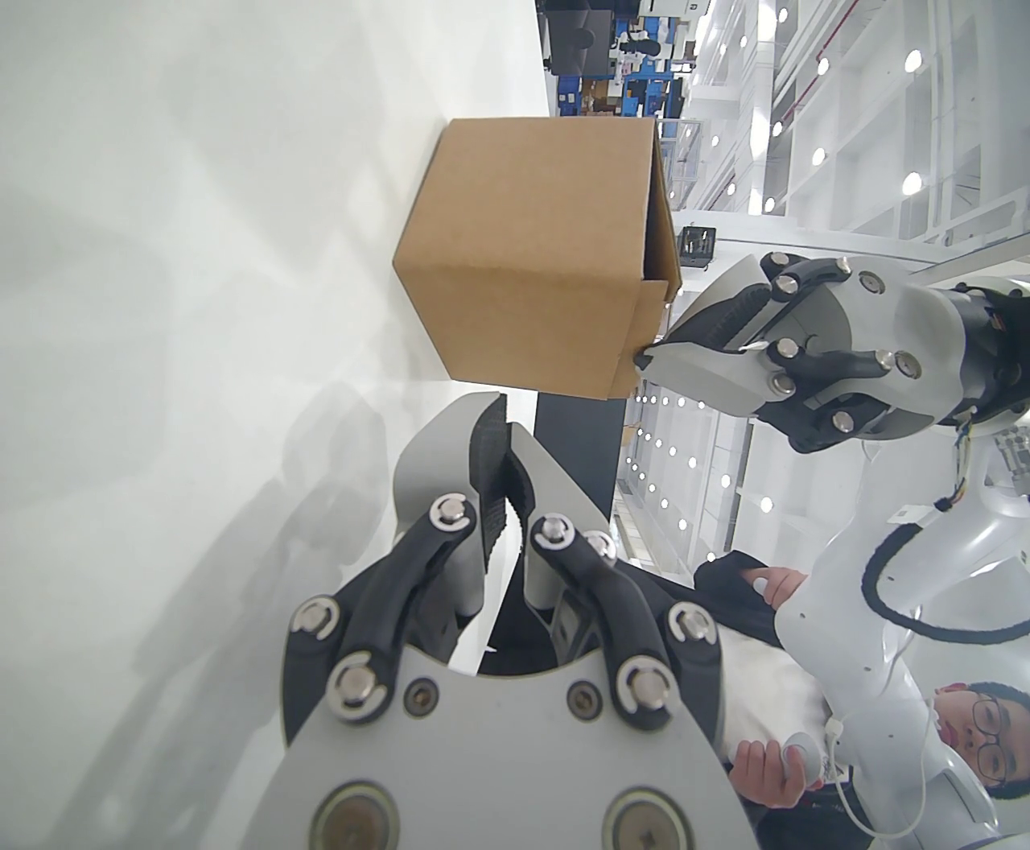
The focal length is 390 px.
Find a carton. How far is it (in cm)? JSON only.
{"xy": [531, 266], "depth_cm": 12.1}
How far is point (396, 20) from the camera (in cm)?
11.0
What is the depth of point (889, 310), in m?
0.14
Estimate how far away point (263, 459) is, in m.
0.08
